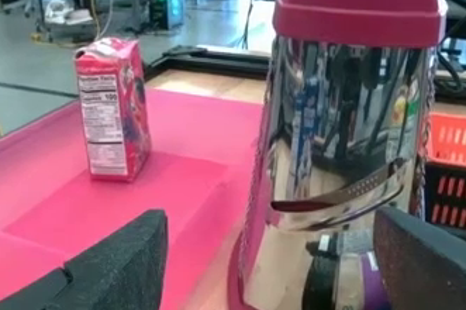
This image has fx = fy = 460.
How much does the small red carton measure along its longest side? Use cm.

13.3 cm

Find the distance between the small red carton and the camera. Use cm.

38.9 cm

